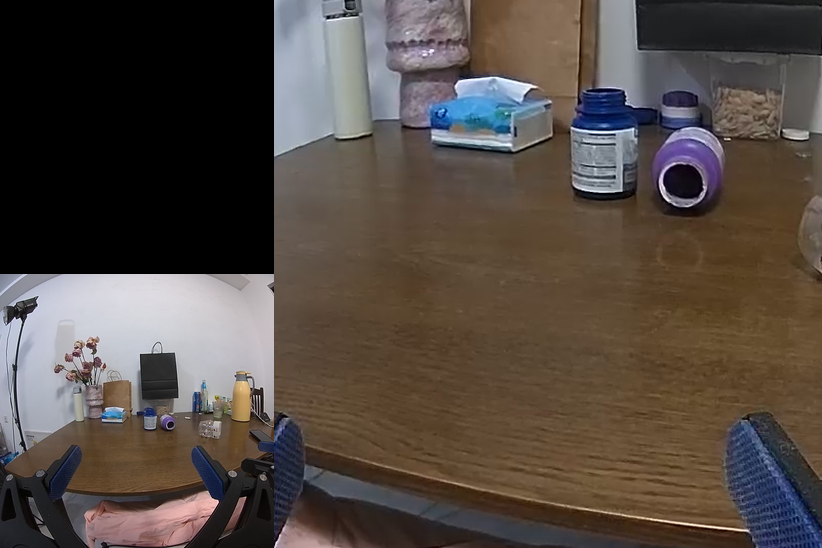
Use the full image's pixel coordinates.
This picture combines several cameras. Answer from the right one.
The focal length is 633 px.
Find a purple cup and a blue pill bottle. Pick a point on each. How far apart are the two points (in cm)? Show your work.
Purple cup: at (688, 168), depth ~ 53.2 cm
Blue pill bottle: at (604, 143), depth ~ 56.2 cm
Gap across the image ~ 7.4 cm
Depth gap = 56.2 - 53.2 = 3.0 cm
Distance = sqrt(gap across the image**2 + depth gap**2) = sqrt(7.4**2 + 3.0**2) = 8.0 cm
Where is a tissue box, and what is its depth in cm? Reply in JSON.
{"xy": [491, 126], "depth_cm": 78.0}
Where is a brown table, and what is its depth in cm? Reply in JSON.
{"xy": [524, 327], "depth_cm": 37.1}
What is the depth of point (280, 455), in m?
0.10
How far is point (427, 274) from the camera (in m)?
0.45
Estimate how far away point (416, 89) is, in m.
0.96
